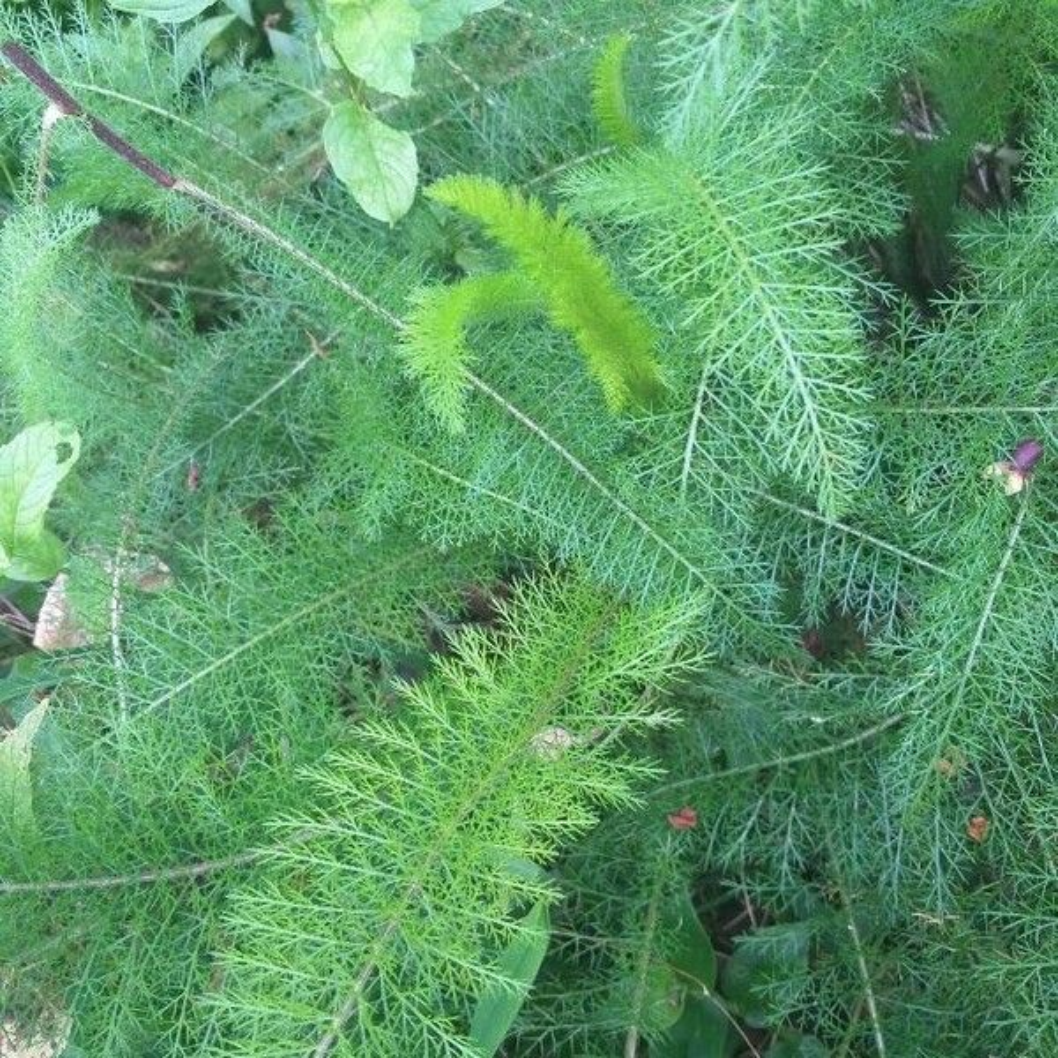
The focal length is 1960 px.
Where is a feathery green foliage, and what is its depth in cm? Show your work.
Position in the image: (565, 286)
Opposite edges: (468, 177), (658, 394)
Apparent span = √((658 - 468)² + (394 - 177)²) = 288 px
Real span ≈ 11.1 cm
Distance = focal length · real span / apparent span = 1960 · 11.1 / 288 = 75.5 cm
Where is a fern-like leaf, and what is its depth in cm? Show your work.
Position in the image: (441, 833)
Opposite edges: (258, 1055), (628, 610)
Apparent span = √((628 - 258)² + (1055 - 610)²) = 579 px
Real span ≈ 23.5 cm
Distance = focal length · real span / apparent span = 1960 · 23.5 / 579 = 79.6 cm
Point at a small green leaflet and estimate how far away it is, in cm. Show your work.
Position in the image: (371, 161)
Opposite edges: (335, 106), (404, 212)
Apparent span = √((404 - 335)² + (212 - 106)²) = 126 px
Real span ≈ 5.5 cm
Distance = focal length · real span / apparent span = 1960 · 5.5 / 126 = 85.6 cm
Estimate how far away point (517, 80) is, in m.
0.98
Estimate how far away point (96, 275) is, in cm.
102.3
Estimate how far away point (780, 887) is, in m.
0.91
